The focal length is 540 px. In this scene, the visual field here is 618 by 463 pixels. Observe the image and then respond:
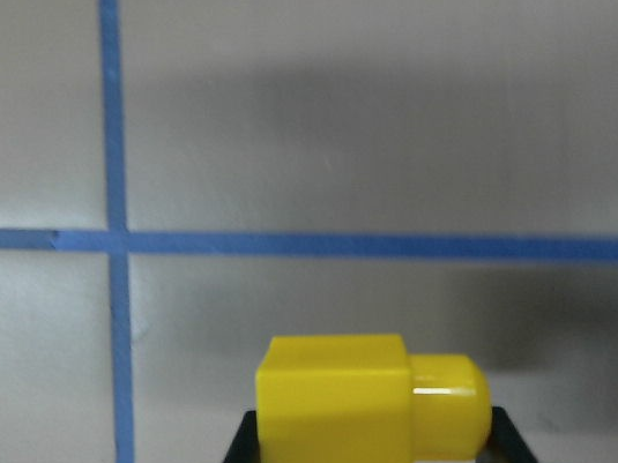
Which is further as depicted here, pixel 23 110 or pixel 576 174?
pixel 23 110

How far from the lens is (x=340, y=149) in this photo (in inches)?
8.74

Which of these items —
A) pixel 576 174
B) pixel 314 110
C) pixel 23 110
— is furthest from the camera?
pixel 23 110

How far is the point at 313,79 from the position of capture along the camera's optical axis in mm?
223

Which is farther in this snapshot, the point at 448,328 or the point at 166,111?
the point at 166,111

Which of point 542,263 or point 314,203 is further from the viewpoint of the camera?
point 314,203

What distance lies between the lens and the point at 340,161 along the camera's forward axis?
0.222 m

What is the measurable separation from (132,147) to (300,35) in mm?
90

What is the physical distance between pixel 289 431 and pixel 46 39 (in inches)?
8.54

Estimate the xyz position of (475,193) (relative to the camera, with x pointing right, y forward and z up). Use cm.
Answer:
(6.6, 21.0, 1.5)

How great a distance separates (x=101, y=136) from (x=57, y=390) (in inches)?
4.81

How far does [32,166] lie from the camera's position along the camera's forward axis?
25.7cm

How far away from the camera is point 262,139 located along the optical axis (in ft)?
0.753

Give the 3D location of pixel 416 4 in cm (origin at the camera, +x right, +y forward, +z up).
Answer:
(4.3, 21.2, 9.0)

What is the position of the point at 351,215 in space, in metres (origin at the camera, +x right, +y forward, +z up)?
(0.018, 0.222, 0.007)

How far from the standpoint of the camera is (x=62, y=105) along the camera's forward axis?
25.1 centimetres

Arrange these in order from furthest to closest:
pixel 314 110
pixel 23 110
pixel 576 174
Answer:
pixel 23 110 > pixel 314 110 > pixel 576 174

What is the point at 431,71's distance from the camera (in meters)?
0.212

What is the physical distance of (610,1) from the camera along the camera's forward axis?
0.195m

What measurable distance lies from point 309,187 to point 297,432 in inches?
4.73

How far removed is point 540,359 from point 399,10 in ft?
0.491

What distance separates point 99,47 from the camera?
0.245 meters

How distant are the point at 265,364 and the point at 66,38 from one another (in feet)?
0.640
